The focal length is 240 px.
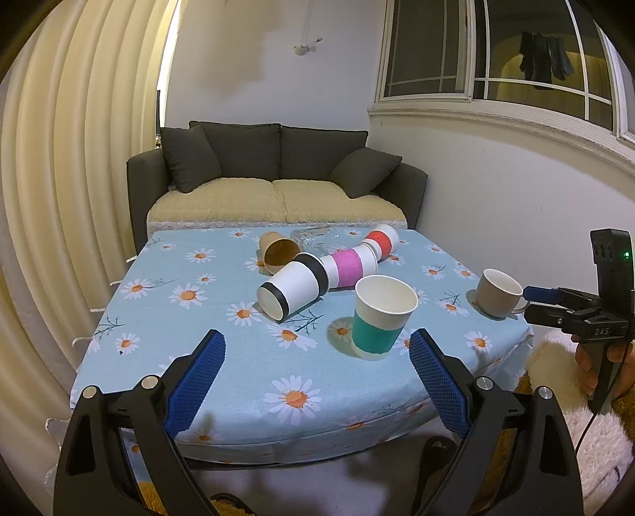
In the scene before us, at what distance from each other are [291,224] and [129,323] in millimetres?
740

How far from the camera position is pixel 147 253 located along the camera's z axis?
43.8 centimetres

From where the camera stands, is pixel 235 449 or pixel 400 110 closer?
pixel 235 449

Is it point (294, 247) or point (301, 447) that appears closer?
point (301, 447)

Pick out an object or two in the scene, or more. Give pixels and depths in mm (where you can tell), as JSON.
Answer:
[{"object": "clear glass", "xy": [312, 237]}, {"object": "beige mug", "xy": [497, 293], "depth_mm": 364}, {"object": "teal-banded paper cup", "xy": [380, 317], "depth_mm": 246}, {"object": "dark sofa", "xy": [277, 174], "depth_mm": 1355}, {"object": "table", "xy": [190, 317], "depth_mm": 311}]

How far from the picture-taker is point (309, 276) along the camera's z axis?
346 mm

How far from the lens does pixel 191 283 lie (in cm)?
38.2

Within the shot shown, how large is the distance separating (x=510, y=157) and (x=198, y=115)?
5.363ft

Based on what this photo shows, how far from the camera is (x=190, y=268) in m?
0.421

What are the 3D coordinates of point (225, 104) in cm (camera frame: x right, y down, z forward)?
(-57.9, -99.4, 119.2)

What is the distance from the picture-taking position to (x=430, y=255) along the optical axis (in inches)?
24.21

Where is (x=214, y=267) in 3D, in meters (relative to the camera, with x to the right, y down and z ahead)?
(-0.199, 0.003, 0.436)

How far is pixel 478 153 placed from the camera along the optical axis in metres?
0.747

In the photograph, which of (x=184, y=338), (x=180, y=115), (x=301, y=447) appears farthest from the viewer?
(x=180, y=115)

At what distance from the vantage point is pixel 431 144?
0.993 m

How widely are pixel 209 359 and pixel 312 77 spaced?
1.691 m

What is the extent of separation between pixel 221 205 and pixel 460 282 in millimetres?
852

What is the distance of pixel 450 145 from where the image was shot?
88.1 centimetres
